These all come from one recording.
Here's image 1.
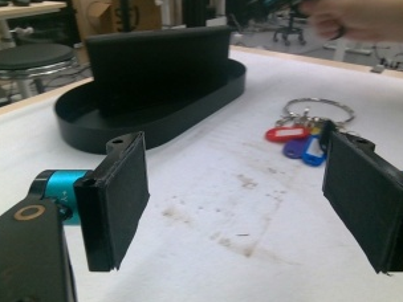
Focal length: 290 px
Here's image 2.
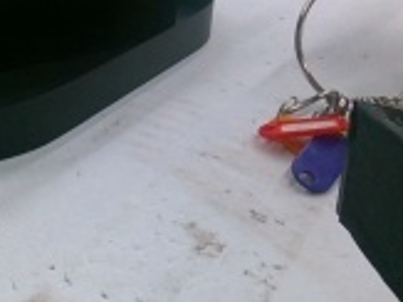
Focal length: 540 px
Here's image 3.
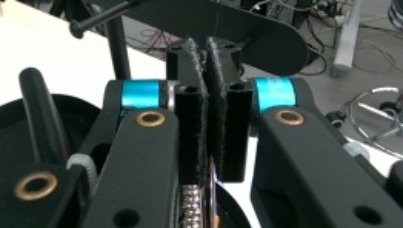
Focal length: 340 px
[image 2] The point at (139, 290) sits 21 cm from the camera.
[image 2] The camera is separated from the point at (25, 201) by 24 cm.
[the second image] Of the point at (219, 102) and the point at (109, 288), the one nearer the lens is the point at (109, 288).
